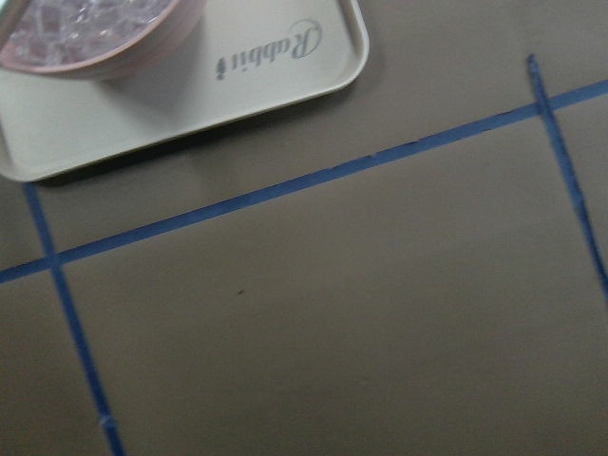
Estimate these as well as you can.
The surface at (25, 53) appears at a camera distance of 25.6cm.
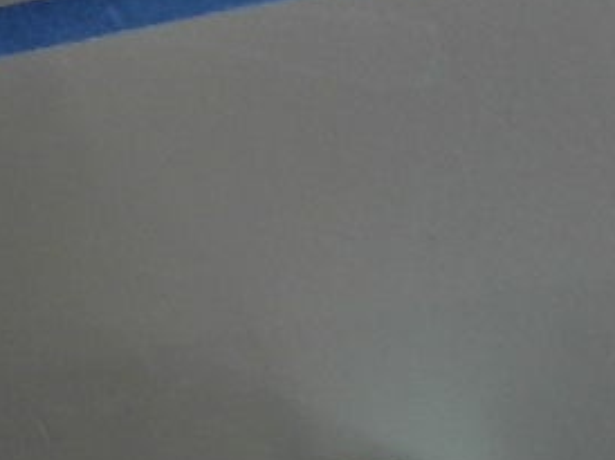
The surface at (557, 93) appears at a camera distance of 20.2cm.
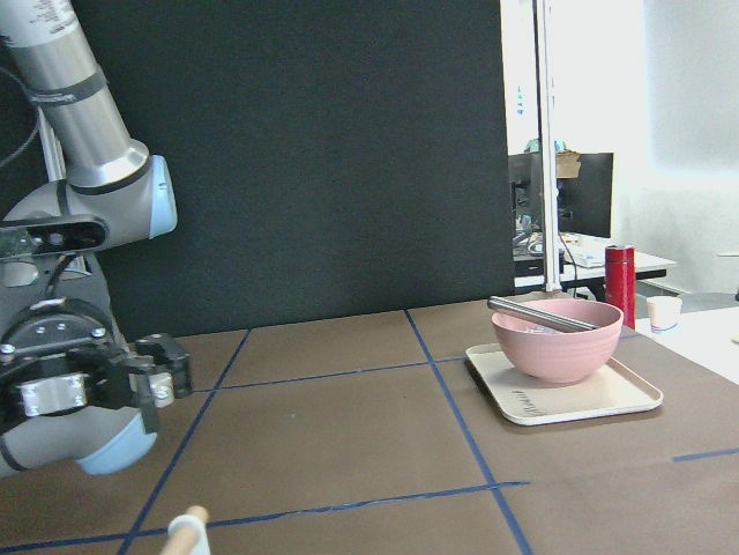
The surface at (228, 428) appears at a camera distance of 81.0cm.
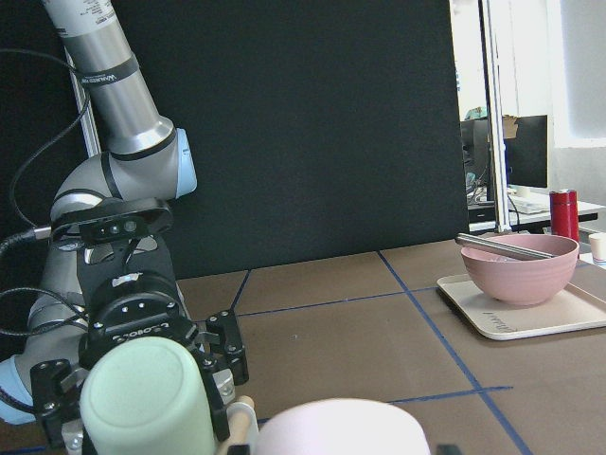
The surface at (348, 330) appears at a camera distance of 80.6cm.
